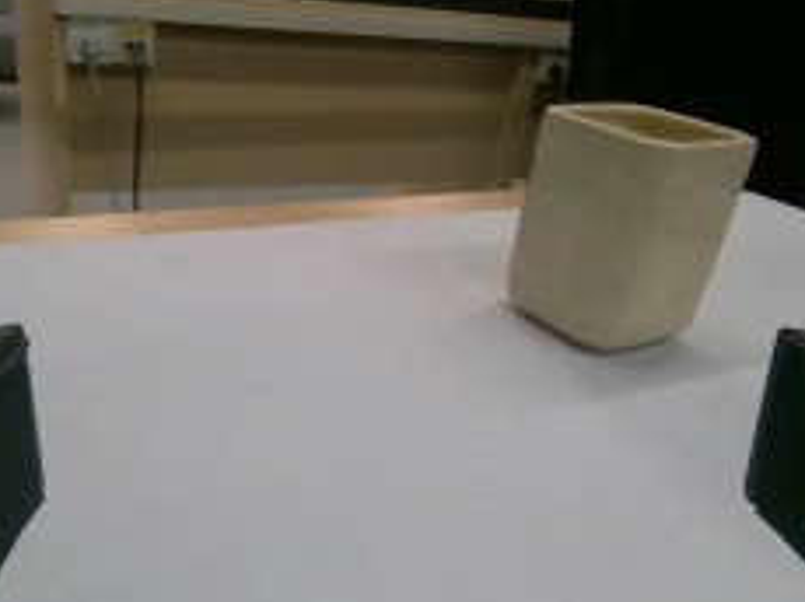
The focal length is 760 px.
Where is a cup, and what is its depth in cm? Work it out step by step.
Pixel: (628, 225)
Edges: (521, 203), (718, 253)
Span in the image = √((718 - 521)² + (253 - 203)²) = 203 px
Real span ≈ 9.9 cm
Depth = focal length × real span / span in the image = 760 × 9.9 / 203 = 37.1 cm
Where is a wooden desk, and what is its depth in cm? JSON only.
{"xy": [274, 99], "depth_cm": 173.2}
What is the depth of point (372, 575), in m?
0.24
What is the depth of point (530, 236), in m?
0.40
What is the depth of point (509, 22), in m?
1.84
